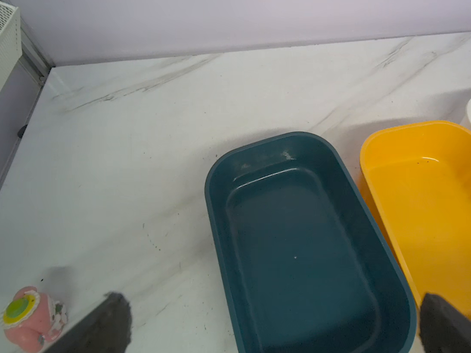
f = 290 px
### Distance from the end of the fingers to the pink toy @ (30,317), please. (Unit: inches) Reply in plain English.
About 11.9 in straight-line.

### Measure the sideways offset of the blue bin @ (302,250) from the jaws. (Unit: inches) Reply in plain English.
About 1.3 in to the right, I think.

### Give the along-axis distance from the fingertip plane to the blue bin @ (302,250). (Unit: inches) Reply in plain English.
Estimated 7.8 in.

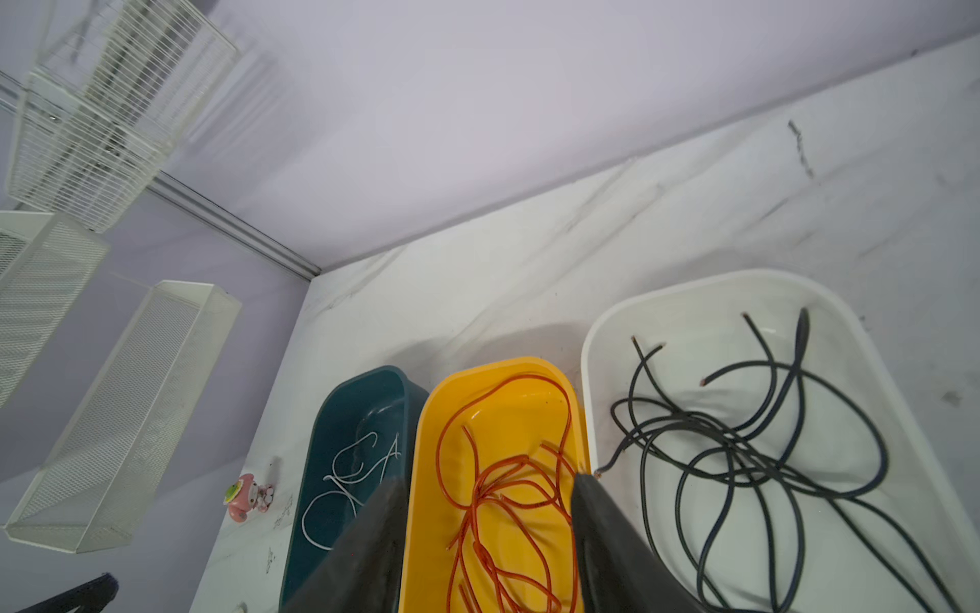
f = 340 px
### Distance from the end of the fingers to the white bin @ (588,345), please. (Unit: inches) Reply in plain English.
About 8.0 in straight-line.

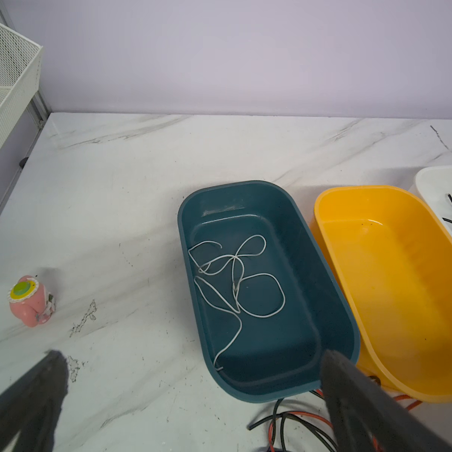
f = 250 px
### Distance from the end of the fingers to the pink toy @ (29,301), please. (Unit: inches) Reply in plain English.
About 10.7 in straight-line.

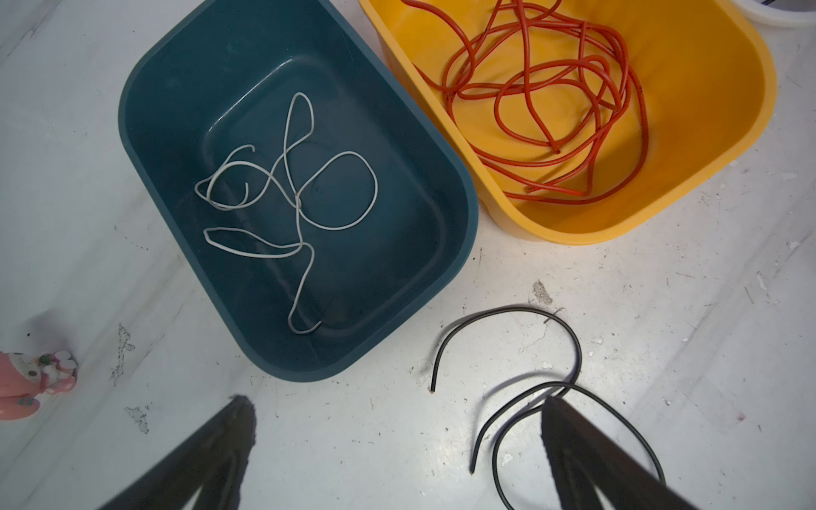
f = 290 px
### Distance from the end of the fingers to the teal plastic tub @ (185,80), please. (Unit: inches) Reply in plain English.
About 10.6 in straight-line.

